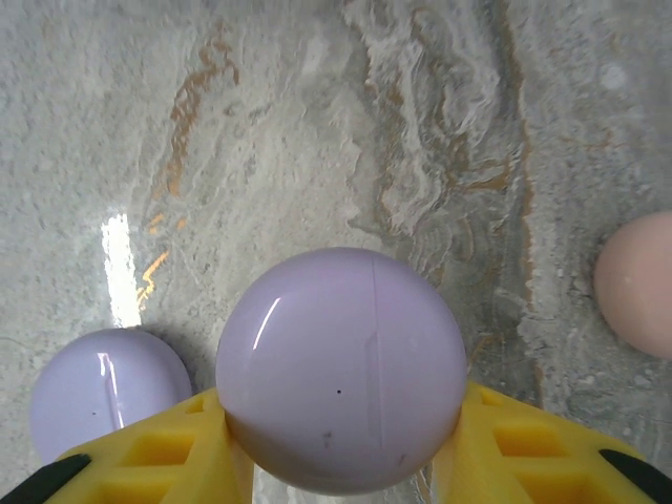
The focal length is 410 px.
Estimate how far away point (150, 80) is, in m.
0.16
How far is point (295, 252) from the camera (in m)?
0.15
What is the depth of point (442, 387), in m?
0.07
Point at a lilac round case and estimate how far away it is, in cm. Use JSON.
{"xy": [341, 361], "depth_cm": 7.2}
